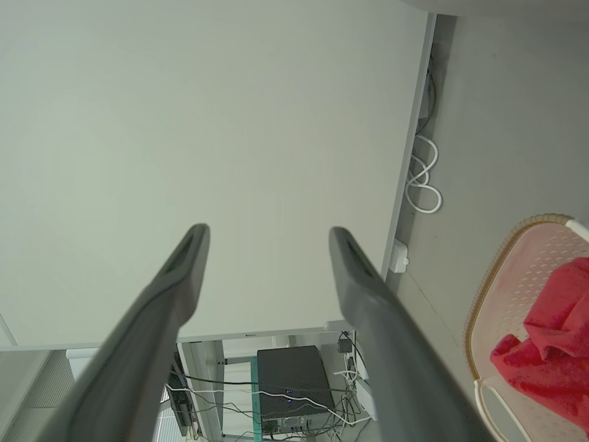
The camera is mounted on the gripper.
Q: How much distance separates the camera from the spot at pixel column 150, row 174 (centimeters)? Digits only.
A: 69.9
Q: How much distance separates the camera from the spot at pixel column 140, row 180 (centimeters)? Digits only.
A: 70.2
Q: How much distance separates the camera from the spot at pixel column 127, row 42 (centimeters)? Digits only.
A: 56.6
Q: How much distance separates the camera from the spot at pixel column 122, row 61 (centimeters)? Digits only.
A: 58.0
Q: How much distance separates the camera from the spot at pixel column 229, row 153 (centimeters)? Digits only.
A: 70.8
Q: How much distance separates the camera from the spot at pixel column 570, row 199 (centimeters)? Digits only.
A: 47.0
